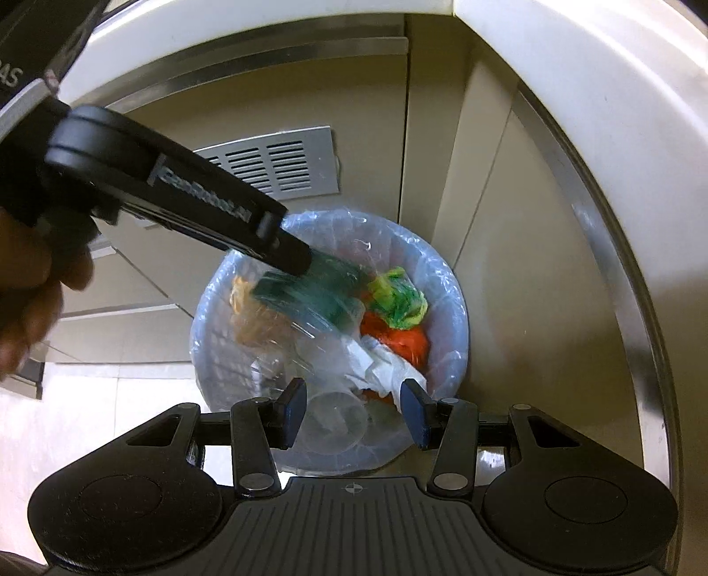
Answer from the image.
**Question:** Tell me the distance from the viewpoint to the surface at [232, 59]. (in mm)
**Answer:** 171 mm

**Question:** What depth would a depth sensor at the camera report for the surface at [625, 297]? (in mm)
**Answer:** 81 mm

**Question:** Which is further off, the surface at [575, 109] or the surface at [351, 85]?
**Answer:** The surface at [351, 85]

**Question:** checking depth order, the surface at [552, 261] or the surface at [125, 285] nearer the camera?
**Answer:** The surface at [552, 261]

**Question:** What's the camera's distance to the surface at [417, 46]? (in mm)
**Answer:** 174 mm

